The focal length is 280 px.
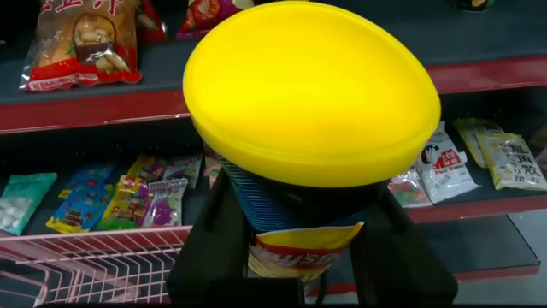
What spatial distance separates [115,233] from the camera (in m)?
0.451

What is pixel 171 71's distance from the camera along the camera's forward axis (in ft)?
1.360

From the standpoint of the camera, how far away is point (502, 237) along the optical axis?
3.455 ft

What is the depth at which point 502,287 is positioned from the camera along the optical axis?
3.391 feet

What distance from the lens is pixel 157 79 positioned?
399 millimetres

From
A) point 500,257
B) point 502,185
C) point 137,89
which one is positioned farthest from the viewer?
point 500,257

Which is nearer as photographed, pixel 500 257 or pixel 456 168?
pixel 456 168

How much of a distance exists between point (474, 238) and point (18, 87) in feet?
4.486

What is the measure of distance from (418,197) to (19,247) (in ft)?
2.786

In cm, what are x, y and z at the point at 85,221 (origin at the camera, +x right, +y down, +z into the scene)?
(-50.5, 16.1, 71.9)

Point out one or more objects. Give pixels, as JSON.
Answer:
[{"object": "can", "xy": [312, 94]}]

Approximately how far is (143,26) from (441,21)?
52.9cm

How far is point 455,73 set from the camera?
0.388 meters

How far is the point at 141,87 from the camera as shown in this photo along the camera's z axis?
38.9 centimetres

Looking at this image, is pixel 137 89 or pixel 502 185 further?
pixel 502 185

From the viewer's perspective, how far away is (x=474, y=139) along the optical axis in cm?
80.9

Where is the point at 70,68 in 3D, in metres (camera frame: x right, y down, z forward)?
(-0.300, -0.133, 0.395)

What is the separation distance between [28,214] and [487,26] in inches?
45.81
